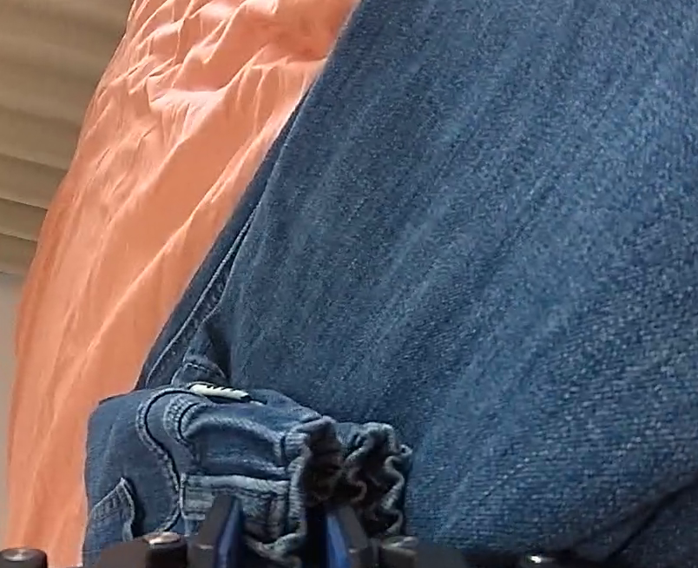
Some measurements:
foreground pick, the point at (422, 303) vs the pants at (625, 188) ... the pants at (625, 188)
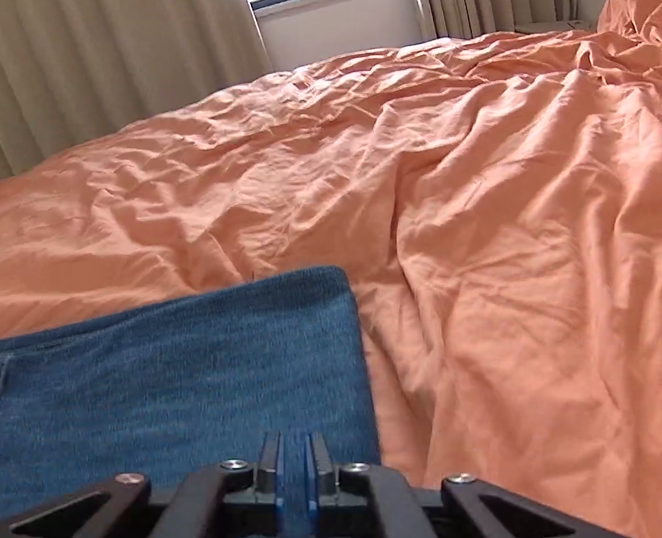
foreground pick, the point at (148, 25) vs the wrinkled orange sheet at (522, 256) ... the wrinkled orange sheet at (522, 256)
